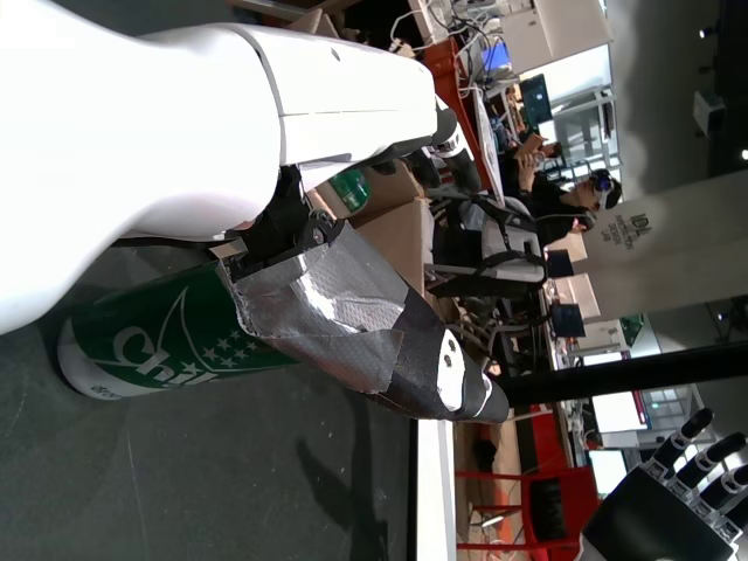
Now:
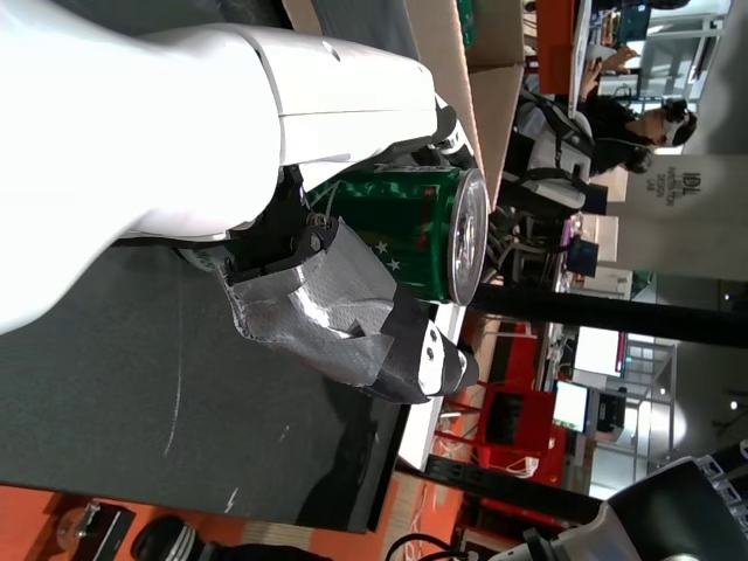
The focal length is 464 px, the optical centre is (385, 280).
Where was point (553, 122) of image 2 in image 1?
[491, 212]
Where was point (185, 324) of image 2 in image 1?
[147, 529]
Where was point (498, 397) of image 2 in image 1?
[534, 487]
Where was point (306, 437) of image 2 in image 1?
out of view
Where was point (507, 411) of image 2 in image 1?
[548, 500]
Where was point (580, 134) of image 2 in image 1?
[519, 216]
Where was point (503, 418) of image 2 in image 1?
[546, 510]
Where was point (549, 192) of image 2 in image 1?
[509, 274]
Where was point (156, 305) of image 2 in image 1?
[114, 521]
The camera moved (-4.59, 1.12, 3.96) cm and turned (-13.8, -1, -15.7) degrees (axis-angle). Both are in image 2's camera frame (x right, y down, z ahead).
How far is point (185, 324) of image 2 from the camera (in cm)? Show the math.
Same point in image 1: (147, 529)
Lens distortion: small
Without the rotation = (147, 529) rotated by (13.8, 1, 15.7) degrees = (135, 335)
Shift in x = 135 - 185 = -50 px
Pixels from centre = 135 - 385 = -250 px
Depth = (focal length × move right - pixels from centre × move ahead) / shift = (464 × (-4.59) - (-250) × 3.96) / (-50) = (-2129.76 - (-990)) / (-50) = -1139.76 / (-50) = 22.8 cm
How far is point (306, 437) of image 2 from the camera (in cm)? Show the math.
Same point in image 1: out of view, so can't triangulate
Depth ≈ 33.9 cm
